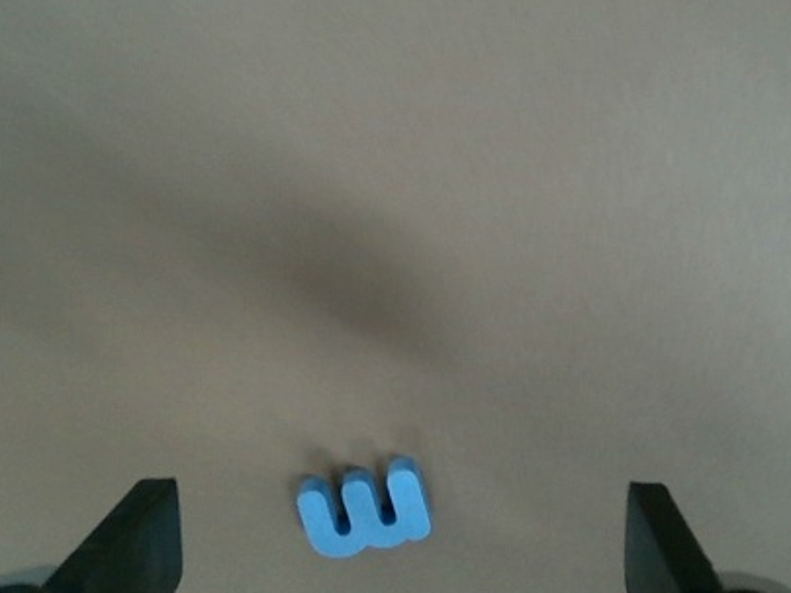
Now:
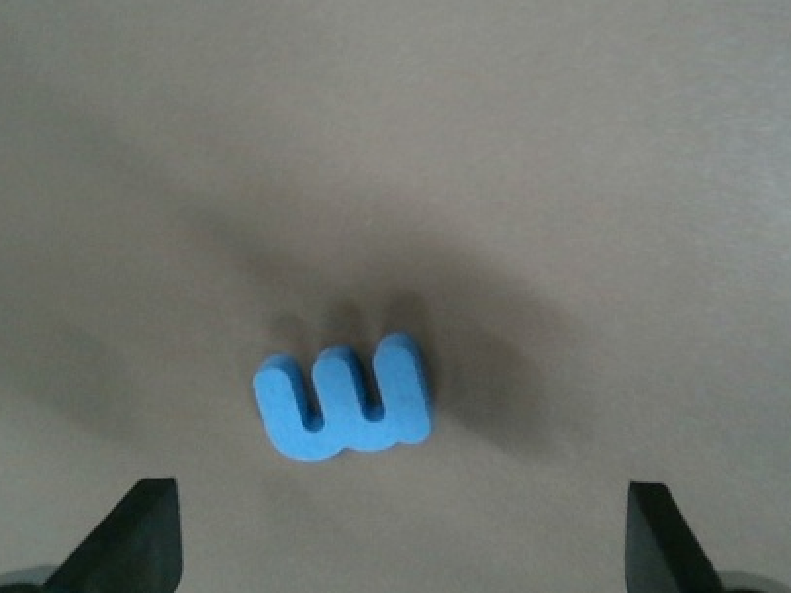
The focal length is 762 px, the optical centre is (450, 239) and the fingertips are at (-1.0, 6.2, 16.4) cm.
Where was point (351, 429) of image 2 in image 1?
[372, 531]
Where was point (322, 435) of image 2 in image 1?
[349, 537]
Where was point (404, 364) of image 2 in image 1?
[409, 481]
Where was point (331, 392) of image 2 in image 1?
[355, 504]
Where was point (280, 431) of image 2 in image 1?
[318, 536]
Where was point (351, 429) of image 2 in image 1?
[371, 531]
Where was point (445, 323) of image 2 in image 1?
[439, 447]
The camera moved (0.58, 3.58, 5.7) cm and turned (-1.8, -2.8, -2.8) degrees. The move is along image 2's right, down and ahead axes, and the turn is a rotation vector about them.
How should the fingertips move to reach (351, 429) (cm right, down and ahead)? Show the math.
In image 1: (372, 531)
Lens distortion: small
With the camera's turn undone = (372, 531) rotated by (1.8, 2.8, 2.8) degrees = (397, 500)
Shift in y = 500 − 429 = 71 px
Pixels from centre = 500 − 239 = 261 px
Depth = (focal length × move down − pixels from centre × move ahead) / shift = (762 × 3.58 − 261 × 5.7) / 71 = (2727.96 − 1487.7) / 71 = 1240.26 / 71 = 17.5 cm
Right of the camera = (x − centre x) × depth / focal length = (351 − 450) × 17.5 / 762 = -2.3 cm
Down from the camera = (y − centre y) × depth / focal length = (429 − 239) × 17.5 / 762 = 4.4 cm
From the fingertips = (right, down, depth) − fingertips = (-2.3, 4.4, 17.5) − (-1.0, 6.2, 16.4) = (-1.3, -1.8, 1.1) cm
Between the fingers? maybe
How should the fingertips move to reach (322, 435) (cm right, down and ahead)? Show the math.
In image 1: (349, 537)
Lens distortion: small
With the camera's turn undone = (349, 537) rotated by (1.8, 2.8, 2.8) degrees = (374, 504)
Shift in y = 504 − 435 = 69 px
Pixels from centre = 504 − 239 = 265 px
Depth = (focal length × move down − pixels from centre × move ahead) / shift = (762 × 3.58 − 265 × 5.7) / 69 = (2727.96 − 1510.5) / 69 = 1217.46 / 69 = 17.6 cm
Right of the camera = (x − centre x) × depth / focal length = (322 − 450) × 17.6 / 762 = -3.0 cm
Down from the camera = (y − centre y) × depth / focal length = (435 − 239) × 17.6 / 762 = 4.5 cm
From the fingertips = (right, down, depth) − fingertips = (-3.0, 4.5, 17.6) − (-1.0, 6.2, 16.4) = (-2.0, -1.7, 1.2) cm
Between the fingers? maybe
